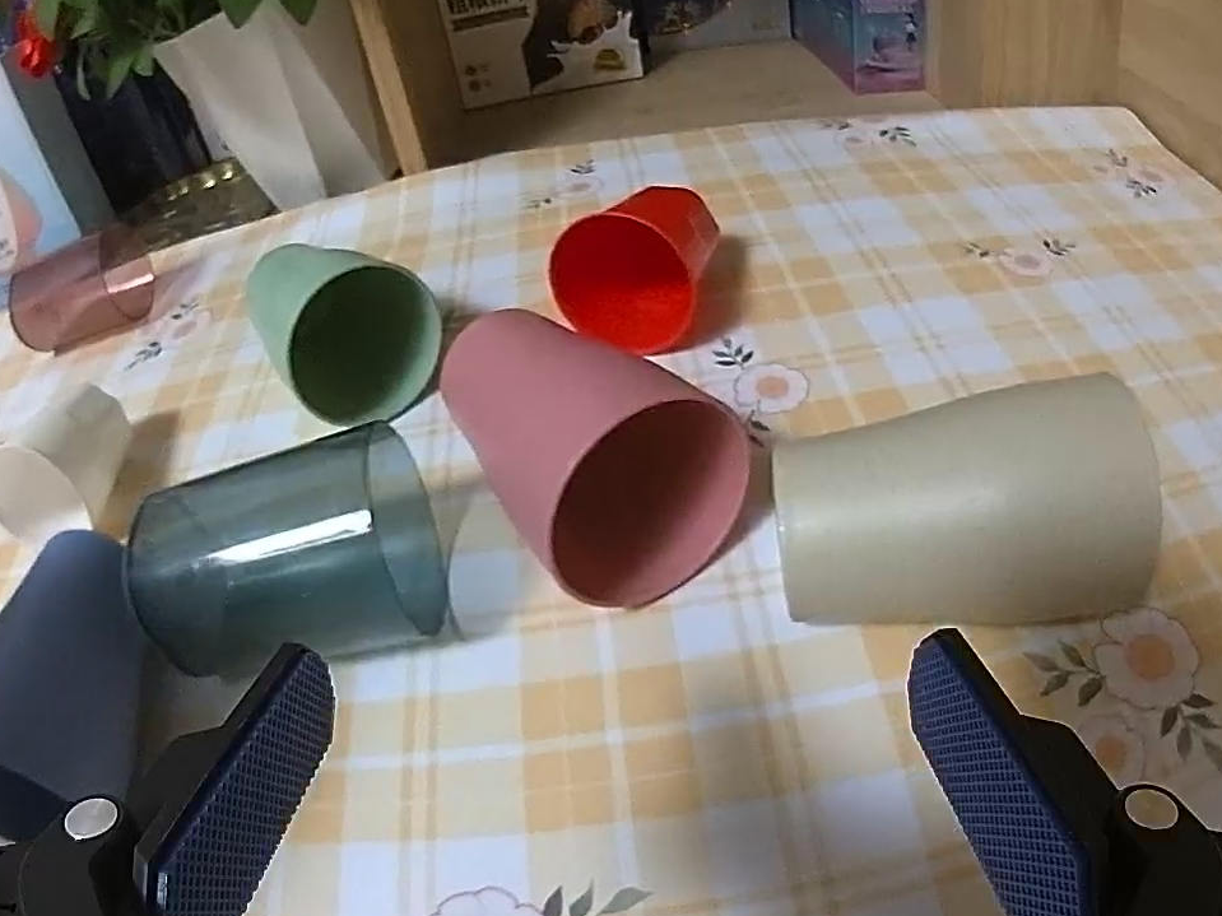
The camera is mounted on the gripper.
What depth direction, closer to the camera or farther from it, takes the translucent grey-teal plastic cup at [311, 544] to the red cup at [92, 286]?
A) closer
B) farther
Answer: B
With respect to the camera, is the translucent grey-teal plastic cup at [311, 544] moved farther or closer when it's brought to the green cup at [347, 326]?
A) closer
B) farther
Answer: B
The pink cup at [616, 469] stays put while the red cup at [92, 286] is moved to it. Is that move closer to the camera or farther from the camera?
A) closer
B) farther
Answer: A
If you use the green cup at [347, 326] as a reference, is the pink cup at [616, 469] on the left or the right in the photo?
A) right
B) left
Answer: A
left or right: which way does the red cup at [92, 286] go to reach the green cup at [347, 326]?
A) left
B) right
Answer: B
Does the pink cup at [616, 469] need to move down or up in the image so that it reaches the green cup at [347, 326]?
A) down
B) up
Answer: B
